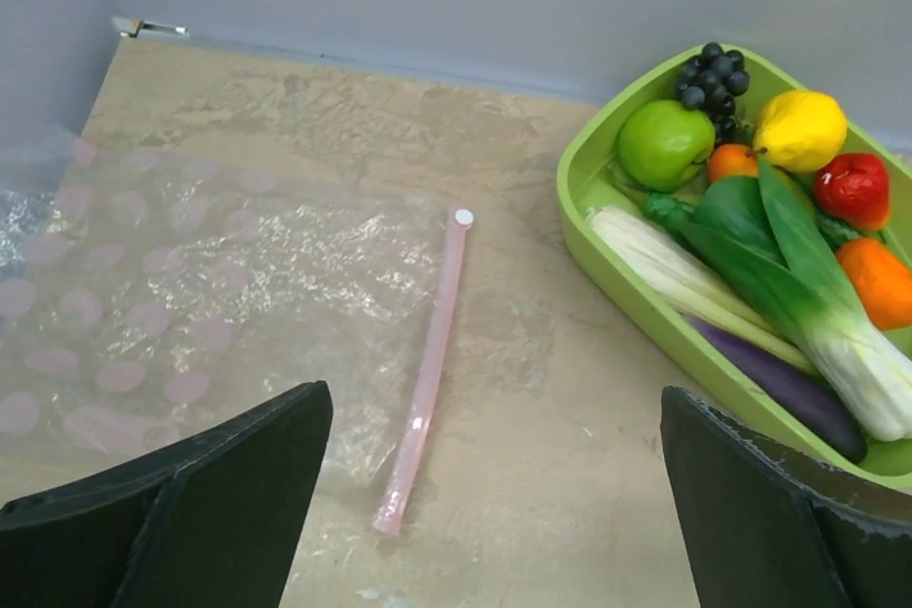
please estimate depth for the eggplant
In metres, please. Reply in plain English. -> It's roughly 0.422 m from the lens.
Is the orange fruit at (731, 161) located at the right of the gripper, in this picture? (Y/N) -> Y
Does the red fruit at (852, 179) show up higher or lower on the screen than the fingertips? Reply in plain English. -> In the camera image, the red fruit at (852, 179) appears higher than the fingertips.
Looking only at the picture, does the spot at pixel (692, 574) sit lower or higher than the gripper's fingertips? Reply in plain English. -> The spot at pixel (692, 574) is lower in the picture.
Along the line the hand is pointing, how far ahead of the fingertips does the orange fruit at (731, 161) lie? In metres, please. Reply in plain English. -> That'd be 0.315 m.
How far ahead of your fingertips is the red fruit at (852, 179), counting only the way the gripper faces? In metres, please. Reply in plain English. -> Looks like 0.311 m.
